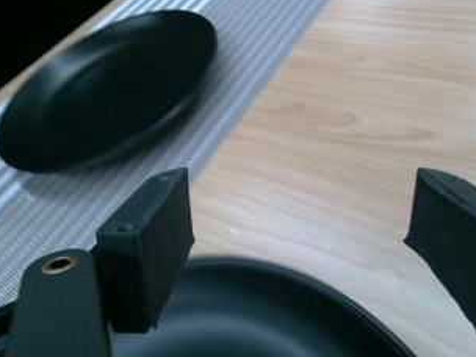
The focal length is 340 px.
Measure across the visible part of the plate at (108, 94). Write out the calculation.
Real span ≈ 20.2 cm
Opposite edges: (2, 156), (214, 31)
Span in pixels = √((214 − 2)² + (156 − 31)²) = 246 px
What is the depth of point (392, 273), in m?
0.168
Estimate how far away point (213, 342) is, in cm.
16.3
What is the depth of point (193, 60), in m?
0.313
